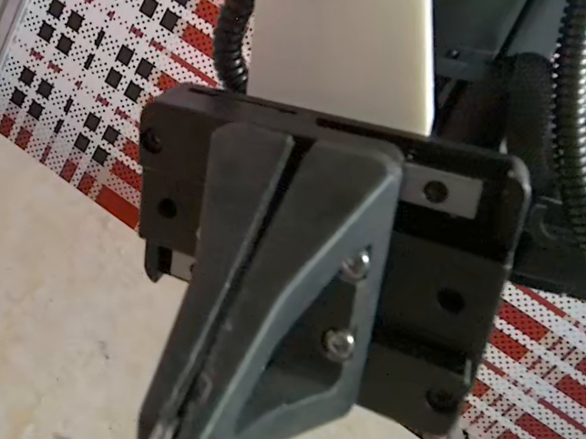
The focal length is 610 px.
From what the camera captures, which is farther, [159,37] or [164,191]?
[159,37]

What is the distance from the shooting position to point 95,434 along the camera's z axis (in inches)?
20.58

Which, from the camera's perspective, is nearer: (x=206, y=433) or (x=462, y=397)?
(x=206, y=433)

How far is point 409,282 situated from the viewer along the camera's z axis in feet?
0.575

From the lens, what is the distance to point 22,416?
0.486 m

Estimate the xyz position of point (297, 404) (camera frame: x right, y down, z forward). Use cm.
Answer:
(-0.1, 3.9, 15.1)

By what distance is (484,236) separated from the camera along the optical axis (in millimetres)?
173

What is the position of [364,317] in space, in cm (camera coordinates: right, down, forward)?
(1.5, 2.2, 16.6)

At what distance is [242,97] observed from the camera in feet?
0.589

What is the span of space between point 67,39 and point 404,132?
68.3 cm

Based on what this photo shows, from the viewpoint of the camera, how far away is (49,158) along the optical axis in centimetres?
81.4

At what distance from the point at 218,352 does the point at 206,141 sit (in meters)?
0.067

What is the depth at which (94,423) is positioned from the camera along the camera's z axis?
52.9 centimetres

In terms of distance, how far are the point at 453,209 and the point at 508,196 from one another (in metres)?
0.013

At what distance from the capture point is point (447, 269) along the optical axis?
0.172 meters

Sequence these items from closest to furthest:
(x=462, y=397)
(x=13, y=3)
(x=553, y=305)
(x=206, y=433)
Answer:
1. (x=206, y=433)
2. (x=462, y=397)
3. (x=13, y=3)
4. (x=553, y=305)

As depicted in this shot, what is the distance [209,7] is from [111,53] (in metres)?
0.140

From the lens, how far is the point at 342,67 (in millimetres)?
167

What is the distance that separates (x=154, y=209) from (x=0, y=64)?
0.709m

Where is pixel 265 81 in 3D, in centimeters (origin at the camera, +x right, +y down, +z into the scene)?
(-0.9, -3.8, 17.8)

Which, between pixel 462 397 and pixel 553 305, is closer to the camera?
pixel 462 397

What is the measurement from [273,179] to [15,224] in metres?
0.576

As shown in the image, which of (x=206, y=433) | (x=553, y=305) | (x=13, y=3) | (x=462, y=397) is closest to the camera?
(x=206, y=433)
